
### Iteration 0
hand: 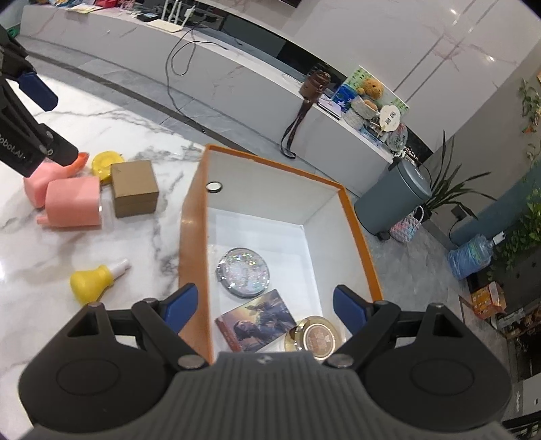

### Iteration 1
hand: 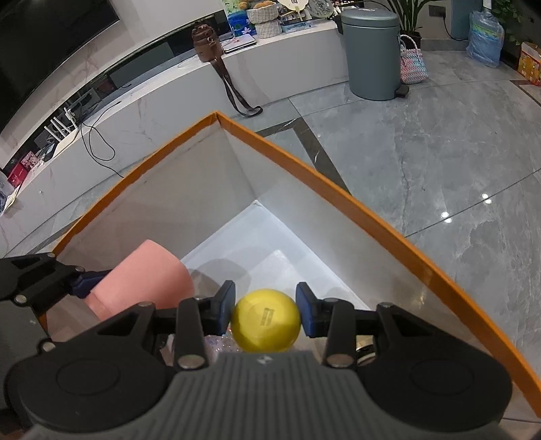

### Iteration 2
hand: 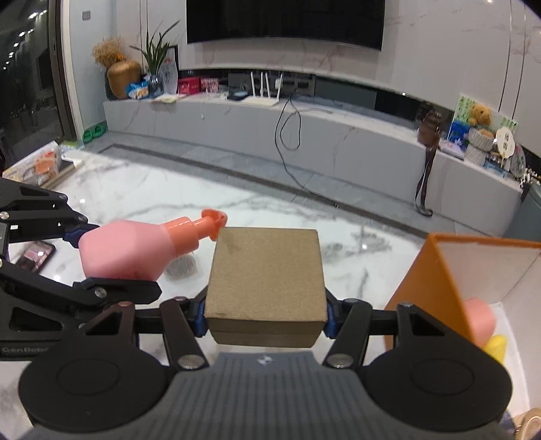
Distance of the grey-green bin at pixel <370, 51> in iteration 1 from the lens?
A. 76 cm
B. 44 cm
A

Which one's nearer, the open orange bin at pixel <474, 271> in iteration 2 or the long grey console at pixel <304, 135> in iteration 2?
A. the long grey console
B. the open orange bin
B

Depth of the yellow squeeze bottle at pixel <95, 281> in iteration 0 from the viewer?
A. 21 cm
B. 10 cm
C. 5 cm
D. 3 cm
A

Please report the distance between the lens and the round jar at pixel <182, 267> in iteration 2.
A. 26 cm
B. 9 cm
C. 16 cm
A

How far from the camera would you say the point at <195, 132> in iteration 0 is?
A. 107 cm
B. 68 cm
A

